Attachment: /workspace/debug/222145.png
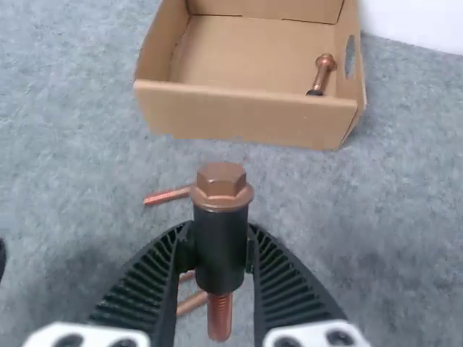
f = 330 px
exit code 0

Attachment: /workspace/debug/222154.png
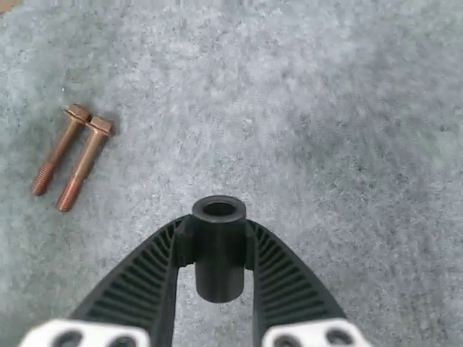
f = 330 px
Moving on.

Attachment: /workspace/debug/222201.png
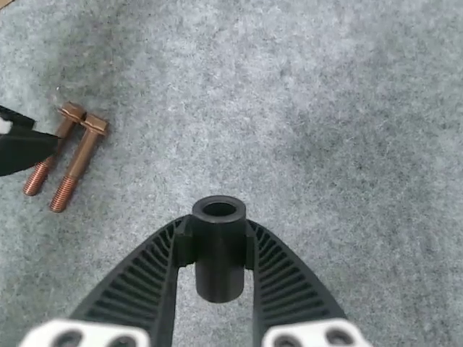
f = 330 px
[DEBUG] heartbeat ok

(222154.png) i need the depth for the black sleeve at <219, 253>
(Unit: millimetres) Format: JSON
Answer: {"result_mm": 118}
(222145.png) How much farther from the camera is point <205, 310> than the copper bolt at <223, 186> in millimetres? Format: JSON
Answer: {"result_mm": 144}
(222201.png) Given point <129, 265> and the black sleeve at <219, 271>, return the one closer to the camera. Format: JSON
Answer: {"result": "point <129, 265>"}
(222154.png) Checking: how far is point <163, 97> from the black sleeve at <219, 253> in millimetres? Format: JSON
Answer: {"result_mm": 157}
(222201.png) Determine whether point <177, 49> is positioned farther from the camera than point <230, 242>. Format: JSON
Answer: {"result": true}
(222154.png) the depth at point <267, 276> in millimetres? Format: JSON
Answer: {"result_mm": 98}
